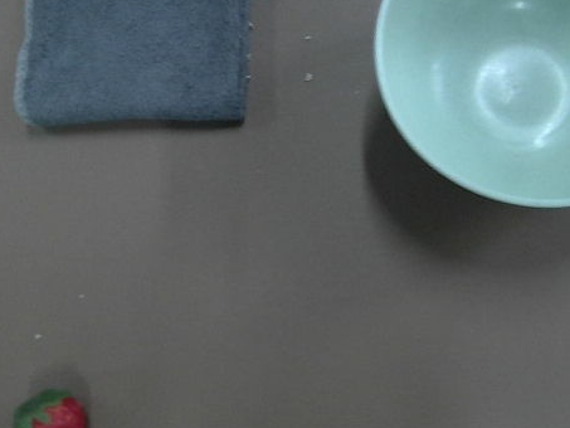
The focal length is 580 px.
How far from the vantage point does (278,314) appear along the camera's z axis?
0.292 m

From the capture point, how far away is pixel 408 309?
0.279 meters

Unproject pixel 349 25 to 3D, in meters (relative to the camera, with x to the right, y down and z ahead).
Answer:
(0.034, -0.099, 0.303)

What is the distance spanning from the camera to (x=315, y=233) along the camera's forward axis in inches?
11.55

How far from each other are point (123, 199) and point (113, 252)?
2.8 centimetres

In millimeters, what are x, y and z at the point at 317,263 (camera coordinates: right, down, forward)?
(16, 25, 291)

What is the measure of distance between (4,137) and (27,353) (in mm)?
118

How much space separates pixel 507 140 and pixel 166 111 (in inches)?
6.77

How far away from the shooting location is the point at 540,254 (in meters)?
0.270

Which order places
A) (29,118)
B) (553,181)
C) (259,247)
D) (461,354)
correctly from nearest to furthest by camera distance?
(553,181) → (461,354) → (259,247) → (29,118)

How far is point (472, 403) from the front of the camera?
26.8cm

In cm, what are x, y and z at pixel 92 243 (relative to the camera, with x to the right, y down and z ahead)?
(-10.1, 1.6, 31.7)

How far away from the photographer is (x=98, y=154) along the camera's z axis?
12.71 inches

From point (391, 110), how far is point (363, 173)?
6.2 cm

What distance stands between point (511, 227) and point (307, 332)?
0.112m

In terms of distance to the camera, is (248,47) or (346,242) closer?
(346,242)

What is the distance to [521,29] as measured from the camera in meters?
0.278

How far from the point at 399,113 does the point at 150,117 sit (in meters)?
0.138

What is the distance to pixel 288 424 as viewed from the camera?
284mm

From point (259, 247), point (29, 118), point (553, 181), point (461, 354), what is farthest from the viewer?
point (29, 118)

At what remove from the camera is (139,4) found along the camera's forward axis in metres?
0.318

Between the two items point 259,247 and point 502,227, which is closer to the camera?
point 502,227

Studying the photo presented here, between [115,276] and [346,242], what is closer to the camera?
[346,242]
